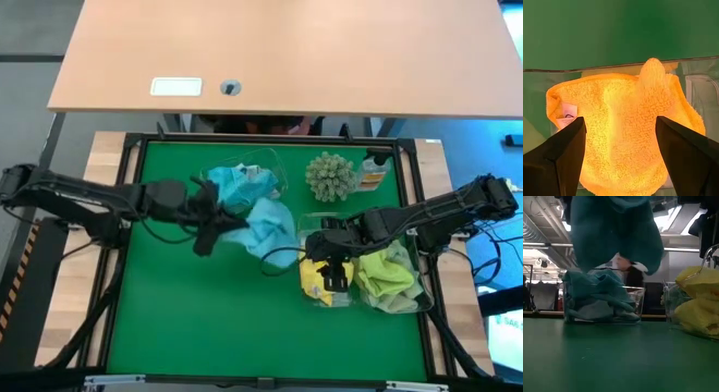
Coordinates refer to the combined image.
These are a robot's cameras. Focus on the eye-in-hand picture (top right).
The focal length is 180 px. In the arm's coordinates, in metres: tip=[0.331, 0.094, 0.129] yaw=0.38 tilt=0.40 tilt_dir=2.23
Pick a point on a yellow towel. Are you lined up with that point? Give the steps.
Yellow towel: pixel (619, 135)
Going straight down, the gripper lands at: (622, 120)
Gap right in the picture ~ -0.003 m
Gap up in the picture ~ -0.015 m
Picture right, in the arm's axes = (cos(yaw), sin(yaw)) = (cos(0.38), sin(0.38)) = (0.929, 0.371)
Picture up, in the arm's axes = (-sin(yaw), cos(yaw)) = (-0.371, 0.929)
Move = gap right * picture right + gap up * picture up = -0.003 * (0.929, 0.371) + (-0.015) * (-0.371, 0.929) = (0.003, -0.015) m
Goal = tip + move = (0.331, 0.094) + (0.003, -0.015) = (0.334, 0.079) m
Distance to move = sqrt(0.003**2 + (-0.015)**2) = 0.015 m
Lined up (within 0.02 m)? 0.015 < 0.02, so yes
